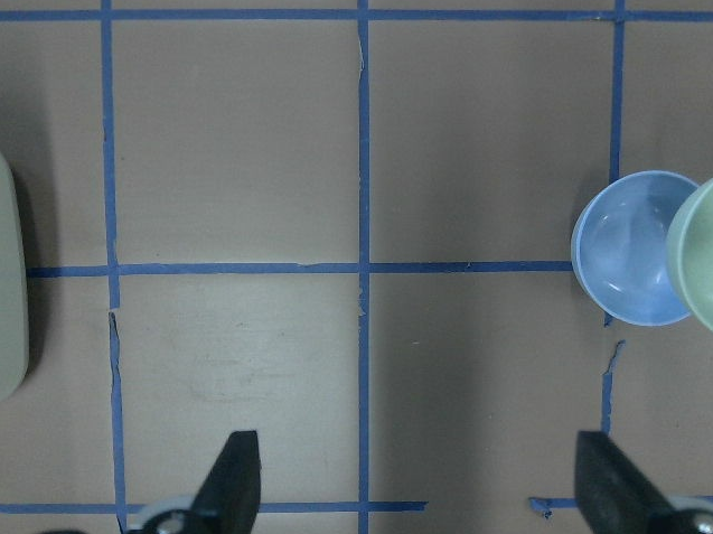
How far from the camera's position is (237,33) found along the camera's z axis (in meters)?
0.492

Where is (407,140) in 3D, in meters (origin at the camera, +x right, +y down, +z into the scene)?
(0.049, -0.121, 0.498)

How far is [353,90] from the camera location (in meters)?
0.495

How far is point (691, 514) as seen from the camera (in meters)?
0.101

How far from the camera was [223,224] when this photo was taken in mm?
505

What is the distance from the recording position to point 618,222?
0.495 metres

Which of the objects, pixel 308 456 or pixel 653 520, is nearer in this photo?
pixel 653 520

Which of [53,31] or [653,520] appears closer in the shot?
[653,520]

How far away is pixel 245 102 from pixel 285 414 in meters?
0.307

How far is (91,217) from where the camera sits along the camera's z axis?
50.5 centimetres

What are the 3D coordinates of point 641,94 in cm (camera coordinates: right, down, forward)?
(27.3, -16.5, 49.5)

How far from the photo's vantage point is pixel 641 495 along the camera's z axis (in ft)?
0.360

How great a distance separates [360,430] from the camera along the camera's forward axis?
0.517 meters

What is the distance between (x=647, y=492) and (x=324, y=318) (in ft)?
1.346

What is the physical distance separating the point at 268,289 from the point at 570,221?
0.302 metres

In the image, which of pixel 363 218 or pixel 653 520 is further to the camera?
pixel 363 218

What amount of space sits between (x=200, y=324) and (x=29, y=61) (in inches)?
11.73

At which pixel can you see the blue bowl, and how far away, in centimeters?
[632, 250], 49.6 centimeters
